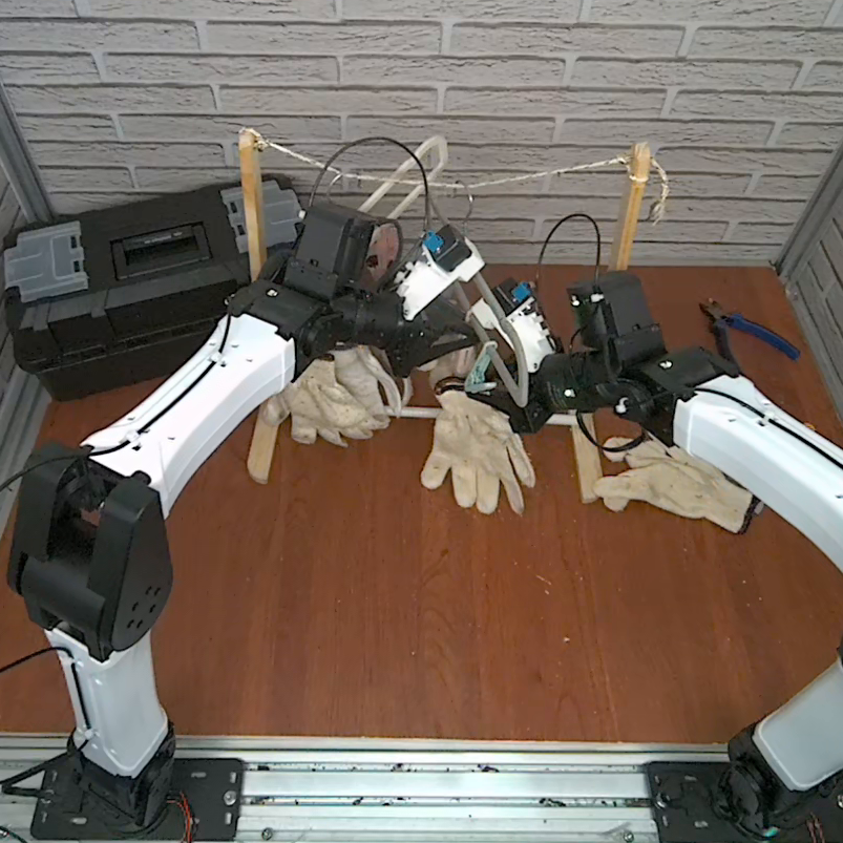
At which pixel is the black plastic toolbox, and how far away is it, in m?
(116, 303), 0.950 m
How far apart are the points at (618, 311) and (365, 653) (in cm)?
47.6
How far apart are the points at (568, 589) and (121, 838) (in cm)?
53.1
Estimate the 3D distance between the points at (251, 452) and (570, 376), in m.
0.456
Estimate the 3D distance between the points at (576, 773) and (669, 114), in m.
0.837
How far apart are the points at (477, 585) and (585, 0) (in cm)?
72.3
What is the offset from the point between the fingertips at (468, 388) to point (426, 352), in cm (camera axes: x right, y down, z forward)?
-5.1, -4.2, -8.5
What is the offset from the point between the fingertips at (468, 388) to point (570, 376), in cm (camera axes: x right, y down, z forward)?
8.6, -2.0, -11.2
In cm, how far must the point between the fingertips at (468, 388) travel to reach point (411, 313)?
15.2
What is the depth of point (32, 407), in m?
1.076
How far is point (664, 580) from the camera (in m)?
0.909
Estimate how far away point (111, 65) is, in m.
1.007
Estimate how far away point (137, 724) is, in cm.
62.0
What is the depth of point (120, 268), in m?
0.973
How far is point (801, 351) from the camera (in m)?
1.124
